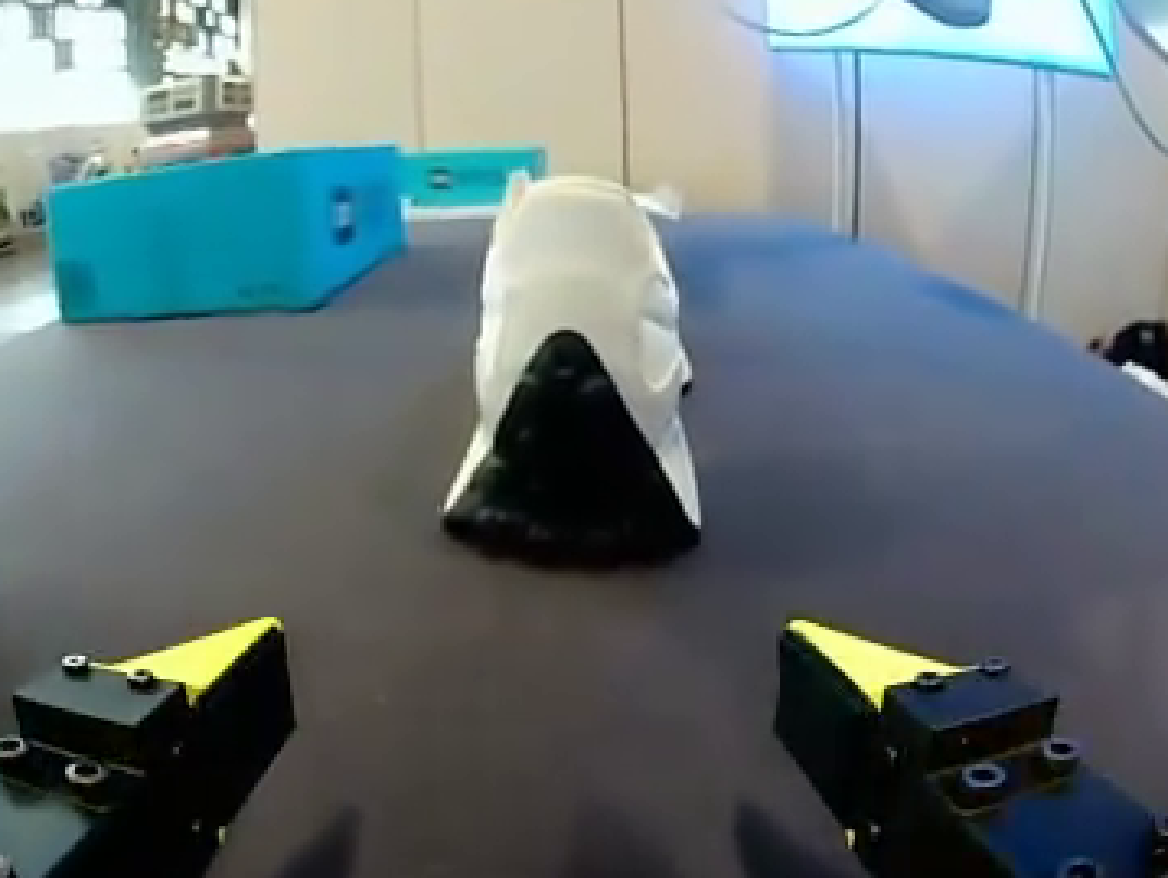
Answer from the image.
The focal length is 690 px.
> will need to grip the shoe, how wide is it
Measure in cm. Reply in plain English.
The shoe measures 7 cm across.
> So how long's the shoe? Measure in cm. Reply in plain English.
The estimated length of the shoe is 12 cm.
